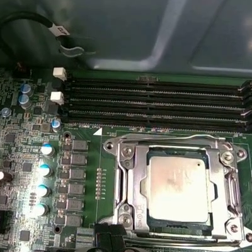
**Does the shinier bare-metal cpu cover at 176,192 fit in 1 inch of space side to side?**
No.

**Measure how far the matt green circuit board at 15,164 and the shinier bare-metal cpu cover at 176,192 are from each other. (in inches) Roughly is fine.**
5 inches.

